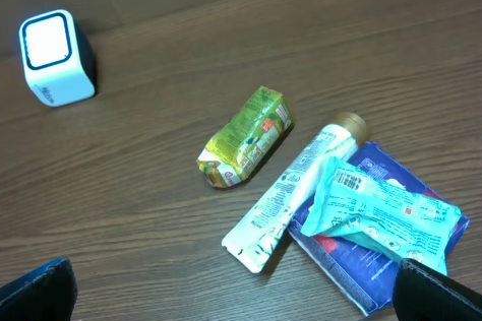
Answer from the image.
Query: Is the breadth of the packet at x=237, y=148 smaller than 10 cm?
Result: yes
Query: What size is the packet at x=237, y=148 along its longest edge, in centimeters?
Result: It's about 13.4 cm long.
